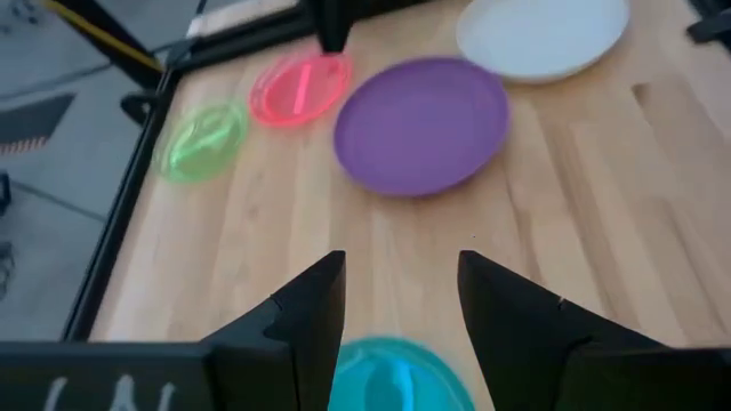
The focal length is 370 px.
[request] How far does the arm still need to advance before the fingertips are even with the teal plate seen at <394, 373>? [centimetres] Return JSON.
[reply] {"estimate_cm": 15.2}
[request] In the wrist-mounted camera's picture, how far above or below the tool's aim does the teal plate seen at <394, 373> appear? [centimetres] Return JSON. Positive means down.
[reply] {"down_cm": 18.4}
